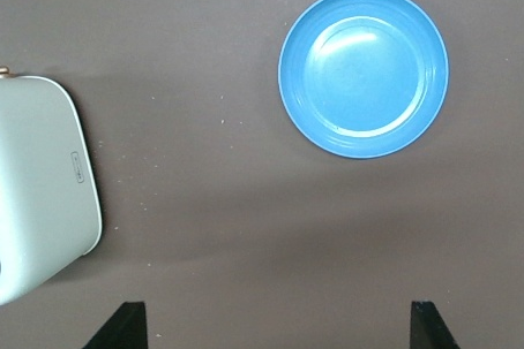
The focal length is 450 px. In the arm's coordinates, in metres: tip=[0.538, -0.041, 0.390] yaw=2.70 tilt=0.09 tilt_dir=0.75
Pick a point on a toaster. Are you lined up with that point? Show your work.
Toaster: at (16, 189)
Where the gripper would land: (309, 141)
Error right in the image: about -0.272 m
Error up in the image: about -0.020 m
Image right, in the arm's axes = (cos(yaw), sin(yaw)) = (cos(2.70), sin(2.70)) = (-0.904, 0.427)
Image up, in the arm's axes = (-sin(yaw), cos(yaw)) = (-0.427, -0.904)
Move = error right * image right + error up * image up = -0.272 * (-0.904, 0.427) + (-0.020) * (-0.427, -0.904) = (0.254, -0.098) m
New position = tip + move = (0.538, -0.041) + (0.254, -0.098) = (0.792, -0.139) m
Distance to move = sqrt(0.254^2 + (-0.098)^2) = 0.272 m
Lined up (within 0.02 m)? 0.272 >= 0.02, so no
